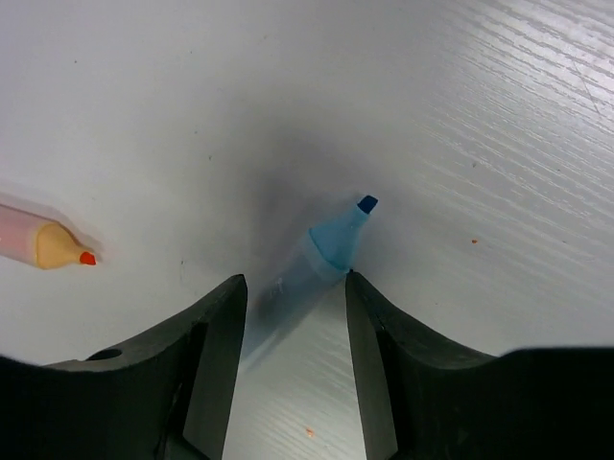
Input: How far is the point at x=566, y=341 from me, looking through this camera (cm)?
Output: Estimated at 13.7 centimeters.
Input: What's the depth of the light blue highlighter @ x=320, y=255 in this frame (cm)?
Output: It's 15.2 centimeters away.
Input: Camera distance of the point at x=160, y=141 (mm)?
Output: Somewhere near 155 millimeters.
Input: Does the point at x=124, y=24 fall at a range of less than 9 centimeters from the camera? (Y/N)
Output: N.
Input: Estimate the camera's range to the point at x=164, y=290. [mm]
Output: Approximately 176 millimeters.
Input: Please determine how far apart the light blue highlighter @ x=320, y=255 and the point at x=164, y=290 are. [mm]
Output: That's roughly 78 millimeters.
